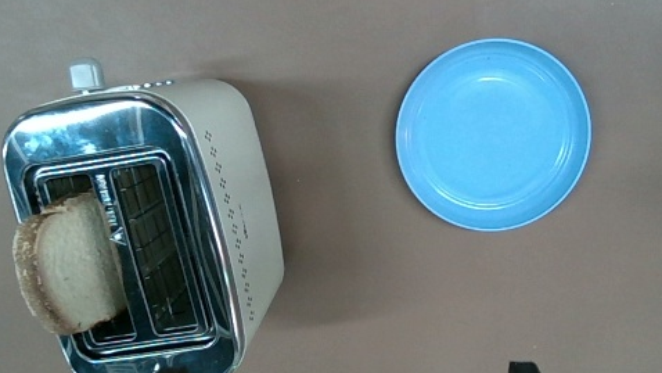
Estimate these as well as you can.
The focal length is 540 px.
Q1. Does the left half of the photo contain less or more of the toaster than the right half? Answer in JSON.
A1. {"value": "more"}

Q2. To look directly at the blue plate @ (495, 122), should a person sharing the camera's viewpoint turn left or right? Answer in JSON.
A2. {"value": "right"}

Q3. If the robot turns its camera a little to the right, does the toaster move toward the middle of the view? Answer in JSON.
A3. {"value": "no"}

